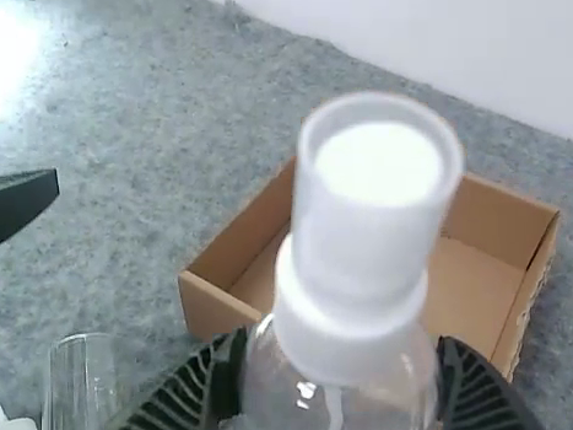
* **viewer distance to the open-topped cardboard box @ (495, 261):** 34.5 cm.
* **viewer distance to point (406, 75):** 49.6 cm.
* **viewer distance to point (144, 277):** 33.9 cm.
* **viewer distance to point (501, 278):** 33.5 cm.
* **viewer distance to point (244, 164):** 41.1 cm.
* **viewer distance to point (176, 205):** 38.0 cm.
